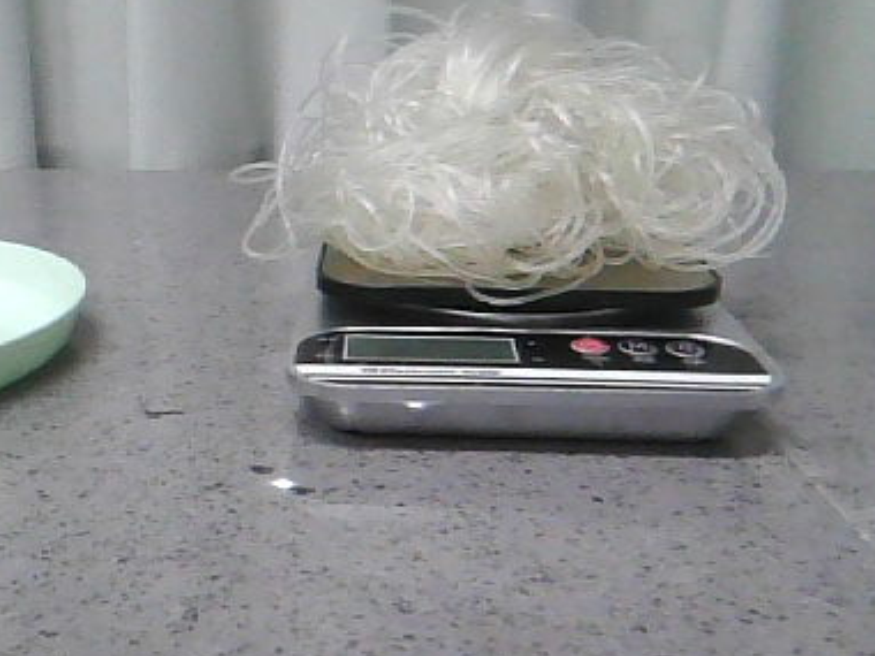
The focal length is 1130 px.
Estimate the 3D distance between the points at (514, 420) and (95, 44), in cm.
57.6
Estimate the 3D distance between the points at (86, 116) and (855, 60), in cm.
54.6
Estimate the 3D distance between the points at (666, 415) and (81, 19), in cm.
60.7
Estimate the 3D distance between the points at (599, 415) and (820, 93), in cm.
61.4
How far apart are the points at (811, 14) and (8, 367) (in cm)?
68.6
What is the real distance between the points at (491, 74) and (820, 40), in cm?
54.1
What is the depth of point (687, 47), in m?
0.787
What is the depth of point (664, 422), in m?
0.329
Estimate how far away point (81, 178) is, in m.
0.820
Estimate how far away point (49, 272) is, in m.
0.457
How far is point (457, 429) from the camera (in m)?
0.337
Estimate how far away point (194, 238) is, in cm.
79.6
